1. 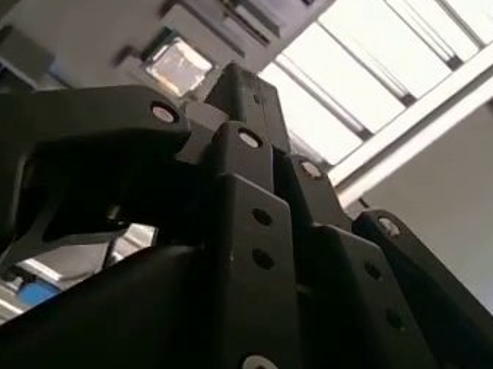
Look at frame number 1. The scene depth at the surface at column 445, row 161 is 62.7 centimetres.
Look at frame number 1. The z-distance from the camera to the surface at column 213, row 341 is 6.6 centimetres.
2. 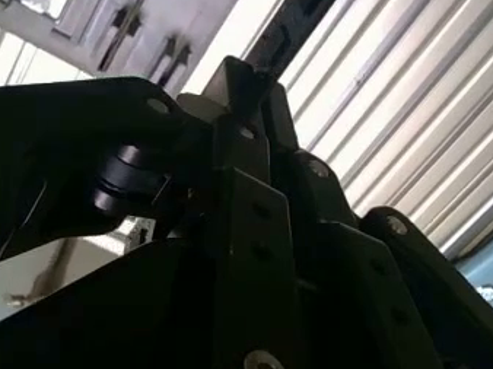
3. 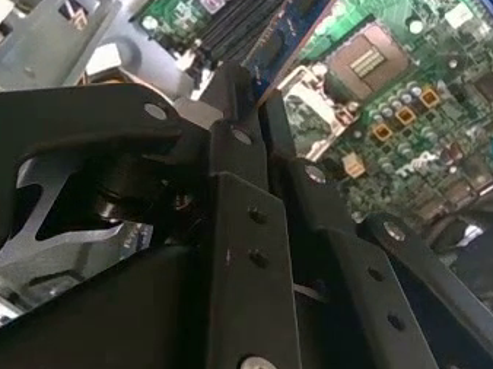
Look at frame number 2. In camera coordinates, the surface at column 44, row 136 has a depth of 8.8 centimetres.
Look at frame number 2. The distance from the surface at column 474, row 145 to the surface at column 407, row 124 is 5.2 centimetres.
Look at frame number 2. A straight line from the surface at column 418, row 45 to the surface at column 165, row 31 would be 16.0 centimetres long.
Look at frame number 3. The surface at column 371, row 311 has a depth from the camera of 8.3 centimetres.
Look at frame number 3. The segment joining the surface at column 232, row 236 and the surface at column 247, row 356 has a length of 2.1 centimetres.
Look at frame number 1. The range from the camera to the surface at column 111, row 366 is 6.7 centimetres.
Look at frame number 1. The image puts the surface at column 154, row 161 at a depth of 10.8 centimetres.
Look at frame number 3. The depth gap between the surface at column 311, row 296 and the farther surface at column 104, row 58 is 23.6 centimetres.
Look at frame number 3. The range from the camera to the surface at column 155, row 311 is 7.6 centimetres.
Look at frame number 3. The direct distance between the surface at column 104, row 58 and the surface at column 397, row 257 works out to 26.1 centimetres.
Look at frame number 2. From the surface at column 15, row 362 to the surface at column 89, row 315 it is 1.1 centimetres.
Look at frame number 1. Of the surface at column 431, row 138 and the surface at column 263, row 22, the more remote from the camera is the surface at column 431, row 138.
